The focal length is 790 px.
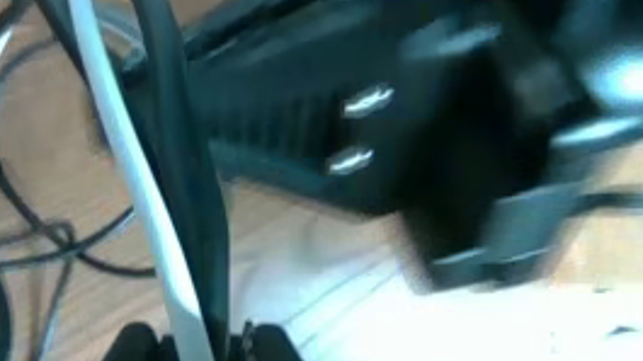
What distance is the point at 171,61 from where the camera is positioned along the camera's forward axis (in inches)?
4.39

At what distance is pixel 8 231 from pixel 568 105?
0.929ft

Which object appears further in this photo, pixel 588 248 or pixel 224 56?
pixel 588 248

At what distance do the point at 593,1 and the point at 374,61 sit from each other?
0.161 feet

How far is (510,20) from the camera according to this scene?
0.578ft

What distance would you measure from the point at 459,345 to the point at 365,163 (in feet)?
1.924

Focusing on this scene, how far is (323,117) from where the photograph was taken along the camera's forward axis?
18.3 centimetres

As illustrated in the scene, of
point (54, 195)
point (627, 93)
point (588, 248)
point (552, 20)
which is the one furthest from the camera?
point (588, 248)

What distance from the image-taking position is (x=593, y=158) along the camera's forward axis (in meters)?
0.175

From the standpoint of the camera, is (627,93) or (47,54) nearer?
(627,93)

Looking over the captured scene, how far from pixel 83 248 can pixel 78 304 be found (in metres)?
0.028

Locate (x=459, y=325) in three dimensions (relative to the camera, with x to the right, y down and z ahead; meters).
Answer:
(0.120, 0.128, 0.754)

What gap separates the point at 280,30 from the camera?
0.593 feet

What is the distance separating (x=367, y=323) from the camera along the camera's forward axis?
625 mm

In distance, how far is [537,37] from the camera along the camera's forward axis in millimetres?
174

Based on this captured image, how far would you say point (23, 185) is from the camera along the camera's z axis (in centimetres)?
37.2

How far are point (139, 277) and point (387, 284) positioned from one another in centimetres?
26.9

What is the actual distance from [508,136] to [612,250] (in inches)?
32.28

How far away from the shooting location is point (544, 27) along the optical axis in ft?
0.573

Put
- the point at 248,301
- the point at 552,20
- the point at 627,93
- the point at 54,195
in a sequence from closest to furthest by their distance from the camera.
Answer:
the point at 552,20 → the point at 627,93 → the point at 54,195 → the point at 248,301

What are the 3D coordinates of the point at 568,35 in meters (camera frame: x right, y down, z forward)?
(0.052, -0.032, 0.176)

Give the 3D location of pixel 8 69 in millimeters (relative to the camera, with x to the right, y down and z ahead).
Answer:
(-154, -54, 368)
